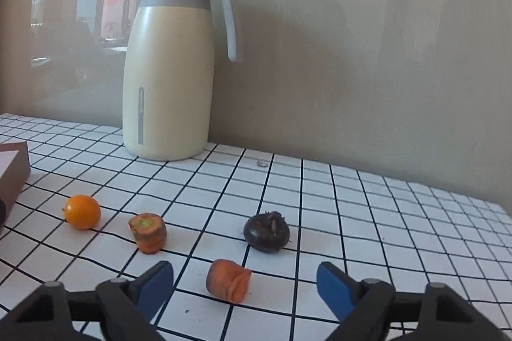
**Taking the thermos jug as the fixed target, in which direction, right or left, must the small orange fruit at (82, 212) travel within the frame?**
Right

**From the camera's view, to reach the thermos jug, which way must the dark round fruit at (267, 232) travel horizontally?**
Left

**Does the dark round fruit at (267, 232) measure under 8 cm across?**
Yes

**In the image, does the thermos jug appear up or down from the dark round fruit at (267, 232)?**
Up

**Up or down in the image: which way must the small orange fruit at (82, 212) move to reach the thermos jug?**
Up

